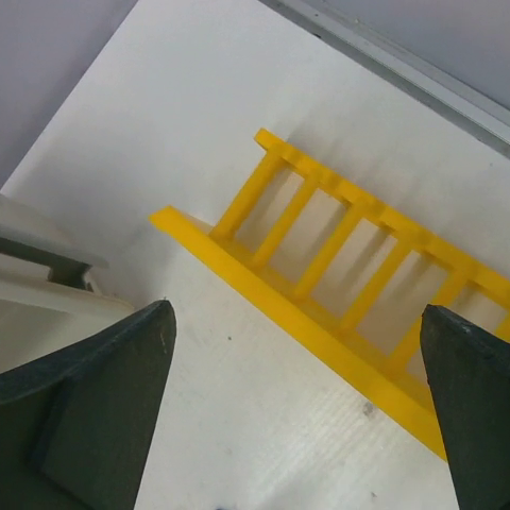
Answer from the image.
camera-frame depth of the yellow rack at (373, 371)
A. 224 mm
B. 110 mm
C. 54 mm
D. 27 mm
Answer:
A. 224 mm
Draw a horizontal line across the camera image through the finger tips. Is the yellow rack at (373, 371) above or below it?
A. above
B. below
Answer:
B. below
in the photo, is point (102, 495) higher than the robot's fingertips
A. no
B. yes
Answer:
A. no
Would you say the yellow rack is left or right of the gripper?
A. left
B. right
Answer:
B. right
